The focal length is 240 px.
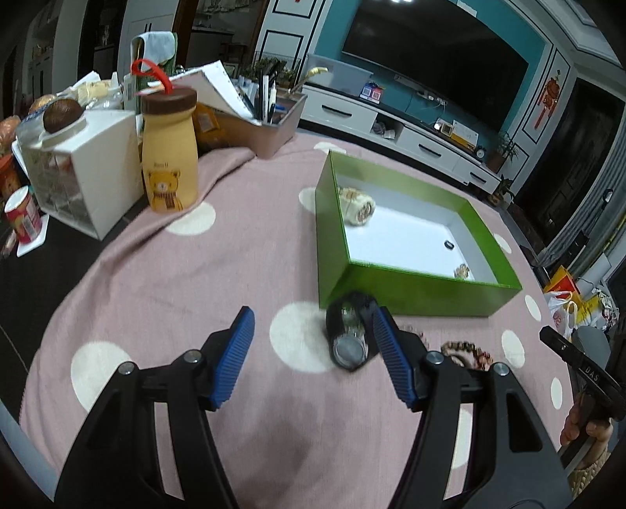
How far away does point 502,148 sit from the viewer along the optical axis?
67.96 inches

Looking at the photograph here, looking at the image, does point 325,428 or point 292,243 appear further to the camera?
point 292,243

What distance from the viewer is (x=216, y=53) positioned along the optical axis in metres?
2.36

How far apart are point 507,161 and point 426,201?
253.9 cm

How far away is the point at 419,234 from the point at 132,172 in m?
0.42

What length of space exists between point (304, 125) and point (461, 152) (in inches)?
53.34

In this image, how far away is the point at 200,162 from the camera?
0.32 metres

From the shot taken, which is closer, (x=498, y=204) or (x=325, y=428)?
(x=325, y=428)

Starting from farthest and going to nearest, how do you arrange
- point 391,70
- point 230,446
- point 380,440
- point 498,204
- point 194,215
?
point 498,204 > point 391,70 > point 194,215 > point 380,440 > point 230,446

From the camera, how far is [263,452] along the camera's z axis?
0.409ft

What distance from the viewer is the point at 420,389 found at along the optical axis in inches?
2.40

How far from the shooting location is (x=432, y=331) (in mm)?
243

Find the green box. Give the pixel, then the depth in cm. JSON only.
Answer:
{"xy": [411, 290], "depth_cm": 20.7}

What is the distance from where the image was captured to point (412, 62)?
4.621 ft

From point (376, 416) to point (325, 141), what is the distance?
530 mm

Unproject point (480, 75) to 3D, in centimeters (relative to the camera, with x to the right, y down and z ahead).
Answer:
(148.7, -153.3, 131.6)

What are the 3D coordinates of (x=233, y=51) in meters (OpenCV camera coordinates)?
(-1.175, -2.917, 2.530)

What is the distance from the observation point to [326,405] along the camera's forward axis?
0.538 ft
